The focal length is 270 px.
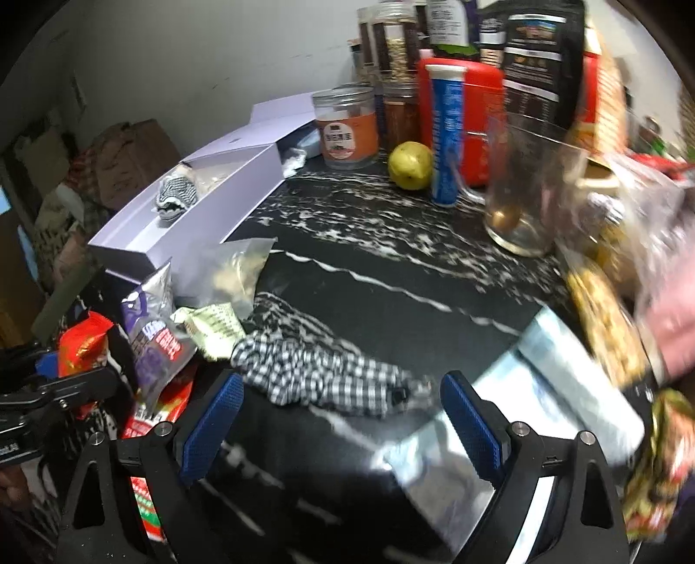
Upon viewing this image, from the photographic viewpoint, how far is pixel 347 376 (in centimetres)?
13.1

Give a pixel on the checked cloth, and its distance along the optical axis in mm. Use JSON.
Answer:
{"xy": [317, 373], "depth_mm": 134}

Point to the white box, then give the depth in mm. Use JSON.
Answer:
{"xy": [204, 203], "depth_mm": 230}

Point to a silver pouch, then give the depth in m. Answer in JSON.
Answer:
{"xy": [565, 368], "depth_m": 0.107}

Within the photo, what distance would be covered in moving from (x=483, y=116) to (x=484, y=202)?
9.9cm

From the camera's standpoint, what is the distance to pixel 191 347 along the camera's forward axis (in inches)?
5.49

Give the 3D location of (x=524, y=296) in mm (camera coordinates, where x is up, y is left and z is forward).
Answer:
(0, -137, 169)

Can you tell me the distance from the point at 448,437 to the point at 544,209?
0.18 metres

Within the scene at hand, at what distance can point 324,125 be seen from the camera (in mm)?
298

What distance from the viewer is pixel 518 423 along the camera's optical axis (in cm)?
6.8

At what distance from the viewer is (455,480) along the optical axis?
0.10 m

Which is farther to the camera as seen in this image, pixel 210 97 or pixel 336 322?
pixel 210 97

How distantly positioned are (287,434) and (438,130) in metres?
0.26

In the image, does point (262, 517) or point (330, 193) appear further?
point (330, 193)

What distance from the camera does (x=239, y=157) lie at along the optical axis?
1.090 feet

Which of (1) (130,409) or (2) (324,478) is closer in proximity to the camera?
(2) (324,478)

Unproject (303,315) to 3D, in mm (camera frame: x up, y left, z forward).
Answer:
(-13, 28, 189)

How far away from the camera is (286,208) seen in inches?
11.49

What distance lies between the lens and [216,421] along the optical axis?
0.08 meters

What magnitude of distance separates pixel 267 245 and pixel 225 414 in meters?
0.15
